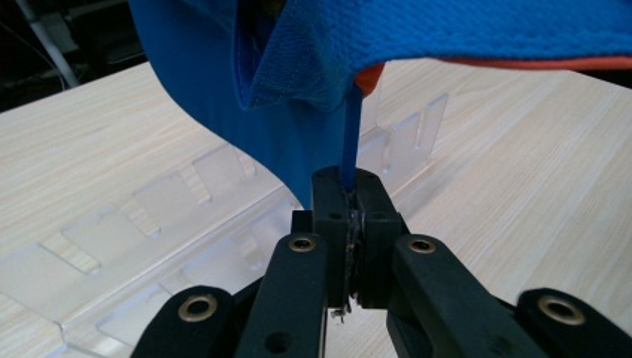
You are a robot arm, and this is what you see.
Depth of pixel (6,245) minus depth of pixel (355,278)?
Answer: 6.2 inches
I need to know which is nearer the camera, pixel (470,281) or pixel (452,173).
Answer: pixel (470,281)
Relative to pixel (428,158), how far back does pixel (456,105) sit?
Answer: 2.2 inches
